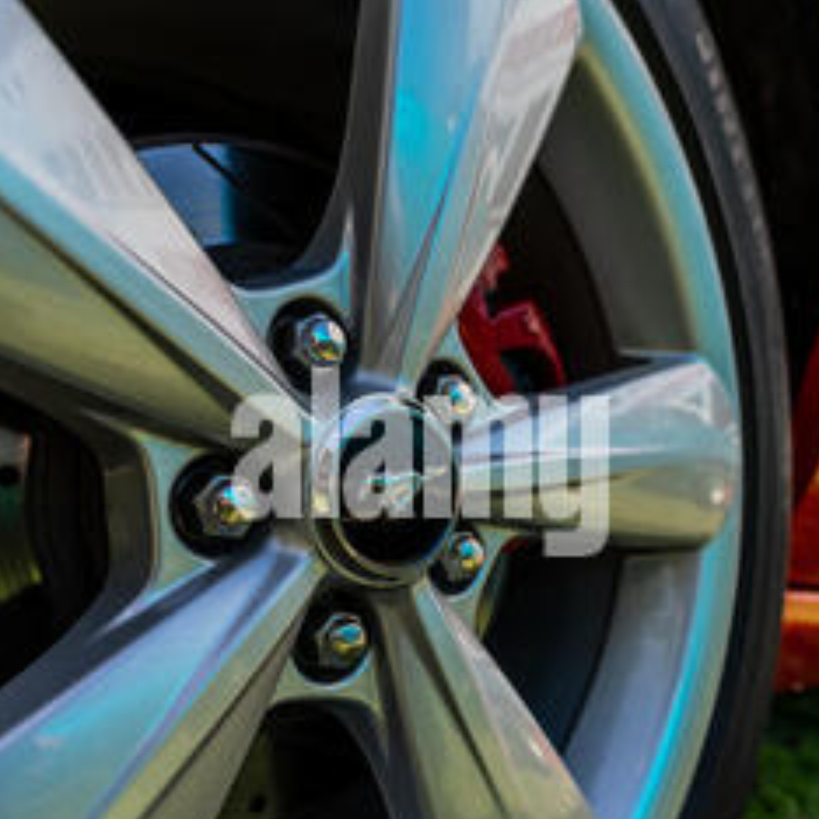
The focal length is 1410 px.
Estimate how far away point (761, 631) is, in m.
0.712
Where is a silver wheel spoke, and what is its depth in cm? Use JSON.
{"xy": [484, 813], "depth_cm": 57.0}
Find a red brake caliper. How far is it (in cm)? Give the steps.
Position in the image: (509, 337)
Endpoints: (481, 274), (537, 390)
Apparent size = sqrt((537 - 481)^2 + (390 - 274)^2) = 129 px
Physical size: about 6.2 cm
Depth = focal length * physical size / apparent size = 1410 * 6.2 / 129 = 67.8 cm
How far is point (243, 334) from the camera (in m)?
0.514
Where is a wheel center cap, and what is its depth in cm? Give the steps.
Position in the image: (383, 491)
Endpoints: (376, 582), (386, 397)
Apparent size = sqrt((386 - 376)^2 + (582 - 397)^2) = 185 px
Physical size: about 7.1 cm
Depth = focal length * physical size / apparent size = 1410 * 7.1 / 185 = 54.1 cm
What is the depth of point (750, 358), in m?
0.712
